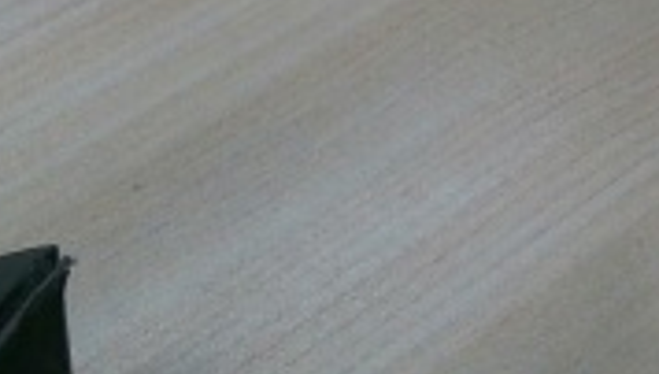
the point at (323,309) camera distance: 12 cm.
depth at the point at (571,320): 12 cm.
the point at (309,187) depth from viewpoint: 13 cm.
measured distance the point at (505,298) to the point at (72,142): 7 cm.
foreground pick, the point at (505,298) vs the point at (142,90): The point at (505,298).
the point at (79,253) to the point at (571,320) straight line: 8 cm.
range to the point at (72,142): 13 cm.
